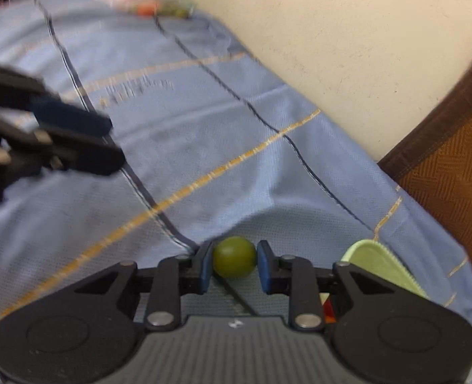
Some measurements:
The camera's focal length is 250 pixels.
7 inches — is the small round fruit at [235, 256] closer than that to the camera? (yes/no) yes
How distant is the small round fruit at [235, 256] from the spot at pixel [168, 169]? I get 3.8 inches.
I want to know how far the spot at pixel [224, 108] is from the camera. 10.4 inches or so.
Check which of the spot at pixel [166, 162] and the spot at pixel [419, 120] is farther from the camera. the spot at pixel [419, 120]
